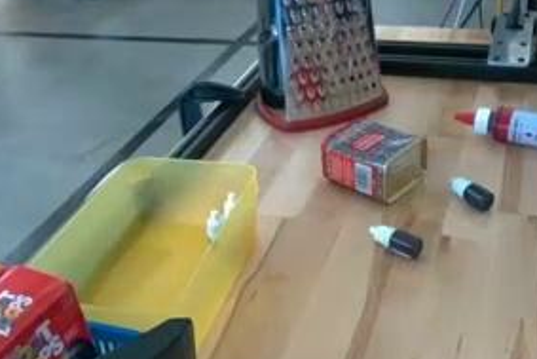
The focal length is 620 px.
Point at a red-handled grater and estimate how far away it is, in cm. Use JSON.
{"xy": [323, 90], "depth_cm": 59.6}
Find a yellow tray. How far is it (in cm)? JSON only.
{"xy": [141, 263], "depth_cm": 47.5}
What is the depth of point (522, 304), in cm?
40.6
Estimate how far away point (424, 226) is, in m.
0.47
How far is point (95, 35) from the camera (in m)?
2.71
